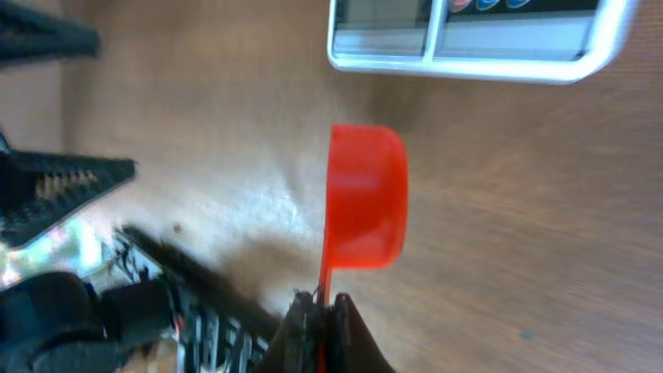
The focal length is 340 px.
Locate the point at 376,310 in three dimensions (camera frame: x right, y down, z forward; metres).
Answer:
(0.033, 0.087, 0.234)

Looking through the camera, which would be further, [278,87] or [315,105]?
[278,87]

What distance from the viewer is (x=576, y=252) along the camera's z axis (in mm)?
159

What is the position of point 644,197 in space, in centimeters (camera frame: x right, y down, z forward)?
(13.6, 0.5, 14.3)

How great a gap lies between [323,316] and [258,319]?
0.263m

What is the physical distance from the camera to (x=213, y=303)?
0.330 m

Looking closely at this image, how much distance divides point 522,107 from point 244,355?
283 millimetres

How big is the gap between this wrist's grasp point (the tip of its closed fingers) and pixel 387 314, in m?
0.149

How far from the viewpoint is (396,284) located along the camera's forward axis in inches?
8.77

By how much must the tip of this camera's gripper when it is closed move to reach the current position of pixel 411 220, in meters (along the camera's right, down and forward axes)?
(0.053, -0.013, 0.118)

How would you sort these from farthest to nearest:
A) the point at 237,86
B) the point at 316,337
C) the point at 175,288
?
1. the point at 175,288
2. the point at 237,86
3. the point at 316,337

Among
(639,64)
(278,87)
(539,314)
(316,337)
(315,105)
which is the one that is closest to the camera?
(316,337)

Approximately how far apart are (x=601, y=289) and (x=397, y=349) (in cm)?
12.4

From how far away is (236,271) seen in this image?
1.112 feet

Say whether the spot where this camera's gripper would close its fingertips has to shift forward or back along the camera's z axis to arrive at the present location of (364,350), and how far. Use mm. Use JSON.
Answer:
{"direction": "back", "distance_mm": 33}

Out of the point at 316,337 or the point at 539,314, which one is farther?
the point at 539,314

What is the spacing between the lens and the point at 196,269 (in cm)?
39.1

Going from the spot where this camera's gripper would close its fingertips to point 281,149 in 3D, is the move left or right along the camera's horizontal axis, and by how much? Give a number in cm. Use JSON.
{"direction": "left", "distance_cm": 4.0}

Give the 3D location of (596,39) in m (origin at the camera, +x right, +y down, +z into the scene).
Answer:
(0.111, -0.061, 0.138)

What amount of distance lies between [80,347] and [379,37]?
33.1 cm

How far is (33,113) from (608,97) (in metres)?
0.903

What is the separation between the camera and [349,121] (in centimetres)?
24.0

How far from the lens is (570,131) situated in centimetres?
15.8

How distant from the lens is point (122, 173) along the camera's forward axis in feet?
0.746

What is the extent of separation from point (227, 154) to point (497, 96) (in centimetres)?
25.1

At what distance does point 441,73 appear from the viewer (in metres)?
0.195

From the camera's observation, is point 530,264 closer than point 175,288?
Yes
